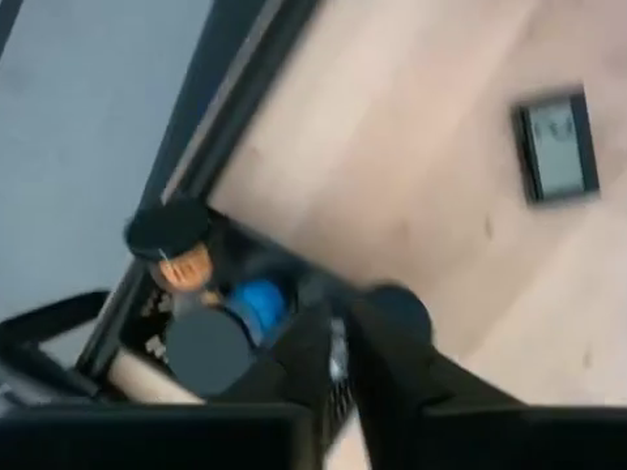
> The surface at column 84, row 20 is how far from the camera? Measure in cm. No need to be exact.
122 centimeters
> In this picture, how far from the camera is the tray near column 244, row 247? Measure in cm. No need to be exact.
28 centimeters
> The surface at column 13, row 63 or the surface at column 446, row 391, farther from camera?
The surface at column 13, row 63
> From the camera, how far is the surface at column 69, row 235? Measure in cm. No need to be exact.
132 centimeters
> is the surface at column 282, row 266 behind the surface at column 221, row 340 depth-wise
Yes
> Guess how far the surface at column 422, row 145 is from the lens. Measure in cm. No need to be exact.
27 centimeters
